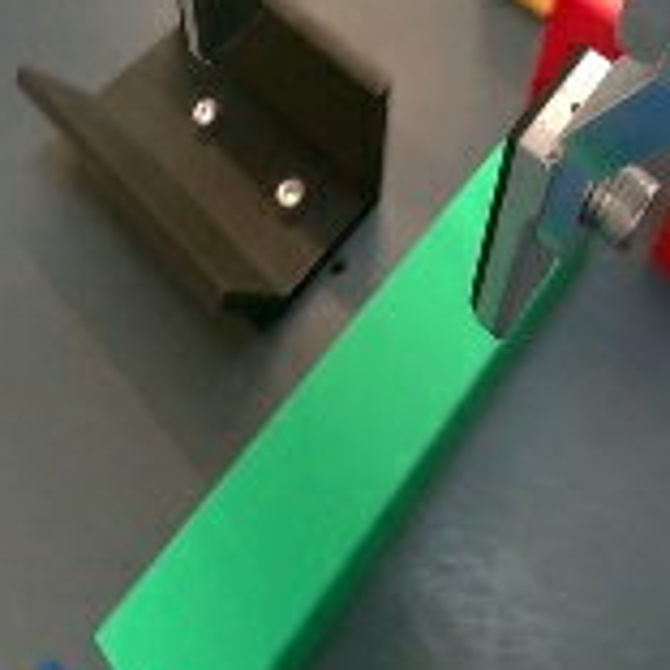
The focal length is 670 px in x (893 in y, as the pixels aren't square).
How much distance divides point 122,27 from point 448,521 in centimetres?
23.2

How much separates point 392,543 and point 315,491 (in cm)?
4.4

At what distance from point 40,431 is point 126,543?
0.151 ft

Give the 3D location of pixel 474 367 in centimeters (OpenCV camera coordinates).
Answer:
(4.2, 0.7, 20.4)

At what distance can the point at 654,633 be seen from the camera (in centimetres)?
21.1

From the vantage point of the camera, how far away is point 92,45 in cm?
31.2

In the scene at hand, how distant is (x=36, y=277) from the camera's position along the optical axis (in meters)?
0.26

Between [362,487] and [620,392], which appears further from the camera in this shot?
[620,392]

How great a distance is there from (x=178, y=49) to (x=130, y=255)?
84 mm

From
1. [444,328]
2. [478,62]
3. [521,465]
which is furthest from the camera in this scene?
[478,62]

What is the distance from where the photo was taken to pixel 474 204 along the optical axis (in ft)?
0.75

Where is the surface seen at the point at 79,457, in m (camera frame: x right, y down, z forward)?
(-0.088, 0.031, 0.230)

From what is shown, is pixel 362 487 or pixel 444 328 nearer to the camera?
pixel 362 487

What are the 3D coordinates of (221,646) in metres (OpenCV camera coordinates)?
(-0.029, 0.059, 0.172)

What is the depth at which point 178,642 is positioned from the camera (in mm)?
173

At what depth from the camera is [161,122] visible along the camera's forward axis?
0.28 metres

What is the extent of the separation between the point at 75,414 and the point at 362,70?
0.452ft

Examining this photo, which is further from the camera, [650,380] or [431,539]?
[650,380]

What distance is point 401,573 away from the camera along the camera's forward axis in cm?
21.7

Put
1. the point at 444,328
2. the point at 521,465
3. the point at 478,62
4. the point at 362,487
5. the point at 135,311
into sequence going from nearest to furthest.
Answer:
the point at 362,487
the point at 444,328
the point at 521,465
the point at 135,311
the point at 478,62

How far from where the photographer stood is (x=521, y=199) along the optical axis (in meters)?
0.12

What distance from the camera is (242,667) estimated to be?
0.17 metres
